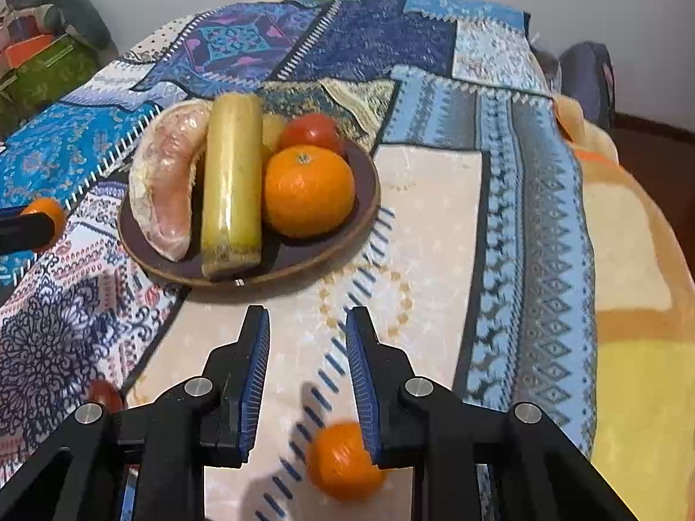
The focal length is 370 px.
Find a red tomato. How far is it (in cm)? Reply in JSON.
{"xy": [314, 130], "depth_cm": 25.8}
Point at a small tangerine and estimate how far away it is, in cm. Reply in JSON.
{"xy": [343, 461], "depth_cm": 12.4}
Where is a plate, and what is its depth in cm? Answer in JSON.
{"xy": [361, 217], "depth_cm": 22.5}
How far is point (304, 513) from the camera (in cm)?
13.1
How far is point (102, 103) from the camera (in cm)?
42.6
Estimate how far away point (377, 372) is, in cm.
7.9
